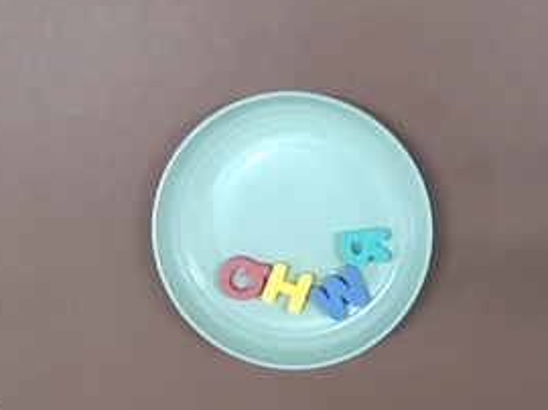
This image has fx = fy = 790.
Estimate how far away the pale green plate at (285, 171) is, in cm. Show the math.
Physical size ≈ 19.8 cm
Edge pixels: (153, 230), (431, 230)
Apparent size = 431 - 153 = 278 px
Depth = focal length * physical size / apparent size = 790 * 19.8 / 278 = 56.3 cm
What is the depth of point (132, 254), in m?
0.594
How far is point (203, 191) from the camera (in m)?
0.581
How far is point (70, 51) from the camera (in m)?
0.582
